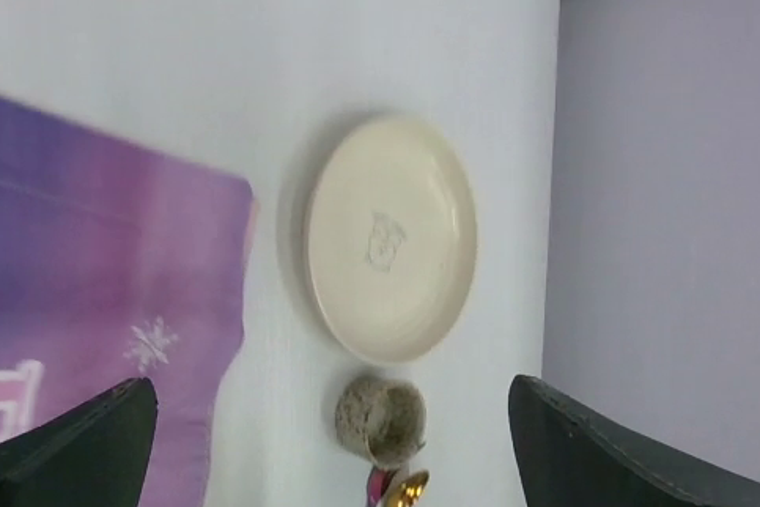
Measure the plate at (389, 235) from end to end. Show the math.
Physical size ≈ 20.1 cm
Opposite edges: (391, 117), (391, 364)
Apparent size = 364 − 117 = 247 px
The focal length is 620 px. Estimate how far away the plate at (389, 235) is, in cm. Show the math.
Depth = focal length × physical size ÷ apparent size = 620 × 20.1 ÷ 247 = 50.5 cm
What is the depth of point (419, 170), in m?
0.52
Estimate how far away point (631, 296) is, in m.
0.66
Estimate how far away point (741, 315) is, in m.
0.58
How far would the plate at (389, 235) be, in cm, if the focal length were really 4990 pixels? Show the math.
Depth = focal length × physical size ÷ apparent size = 4990 × 20.1 ÷ 247 = 406.1 cm
